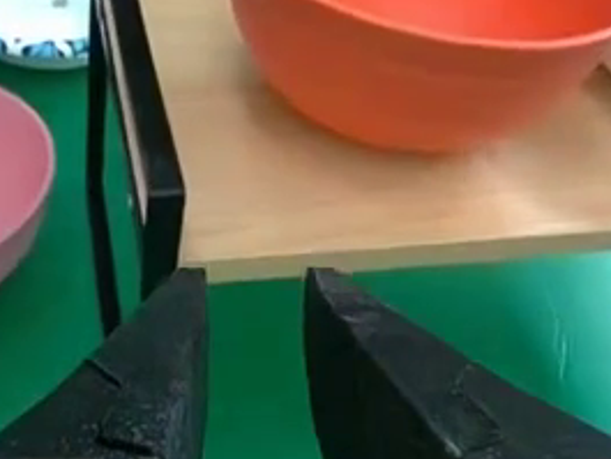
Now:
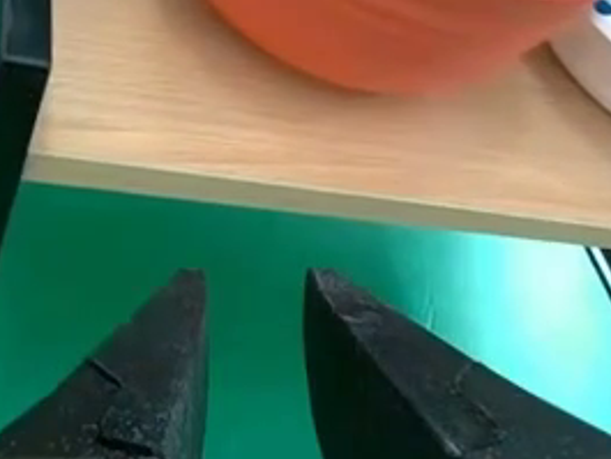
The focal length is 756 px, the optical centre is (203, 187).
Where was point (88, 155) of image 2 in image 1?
[224, 255]
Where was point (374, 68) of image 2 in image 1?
[443, 132]
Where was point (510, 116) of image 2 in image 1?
[582, 143]
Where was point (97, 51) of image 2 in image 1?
[212, 168]
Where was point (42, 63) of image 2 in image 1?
[179, 191]
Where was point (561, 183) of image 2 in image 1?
out of view
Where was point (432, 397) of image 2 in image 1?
on the gripper
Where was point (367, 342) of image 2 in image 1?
on the gripper
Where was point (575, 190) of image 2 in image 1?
out of view
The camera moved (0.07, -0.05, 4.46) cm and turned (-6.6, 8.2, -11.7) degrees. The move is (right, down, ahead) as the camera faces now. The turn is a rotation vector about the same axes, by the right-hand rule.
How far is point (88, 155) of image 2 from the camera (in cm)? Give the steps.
Match in image 1: (224, 255)
Lens distortion: small
Without the rotation = (224, 255) rotated by (6.6, -8.2, 11.7) degrees = (111, 160)
Parallax in x = 111 - 88 = 23 px
Pixels from centre = 111 - 203 = -92 px
Depth = (focal length * move right - pixels from centre * move ahead) / parallax = (756 * 0.07 - (-92) * 4.46) / 23 = (52.92 - (-410.32)) / 23 = 463.24 / 23 = 20.1 cm
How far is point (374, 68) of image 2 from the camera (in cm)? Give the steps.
Match in image 1: (443, 132)
Lens distortion: small
Without the rotation = (443, 132) rotated by (6.6, -8.2, 11.7) degrees = (346, 85)
Parallax in x = 346 - 374 = -28 px
Pixels from centre = 346 - 203 = 143 px
Depth = (focal length * move right - pixels from centre * move ahead) / parallax = (756 * 0.07 - 143 * 4.46) / (-28) = (52.92 - 637.78) / (-28) = -584.86 / (-28) = 20.9 cm
